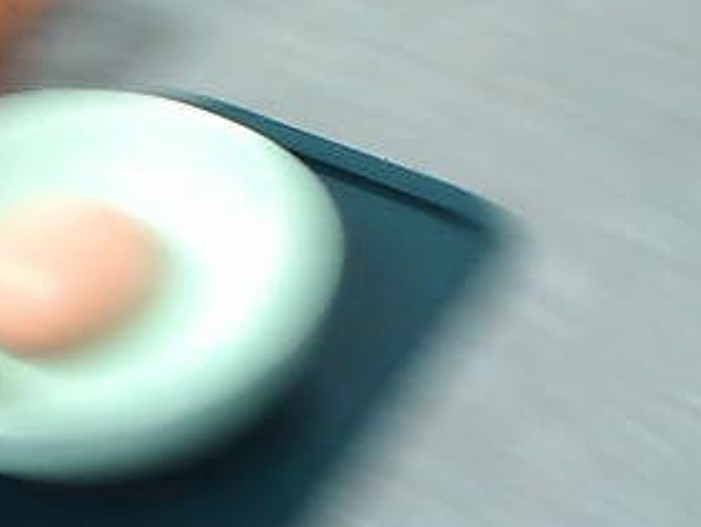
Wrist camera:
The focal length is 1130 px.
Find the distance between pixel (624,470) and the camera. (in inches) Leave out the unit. 13.3
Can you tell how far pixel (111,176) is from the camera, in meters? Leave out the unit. 0.378
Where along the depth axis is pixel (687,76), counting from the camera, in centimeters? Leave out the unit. 48.4
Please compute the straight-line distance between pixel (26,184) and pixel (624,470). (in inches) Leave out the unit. 8.2
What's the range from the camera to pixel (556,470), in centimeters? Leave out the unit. 33.9
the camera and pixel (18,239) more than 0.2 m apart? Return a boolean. true
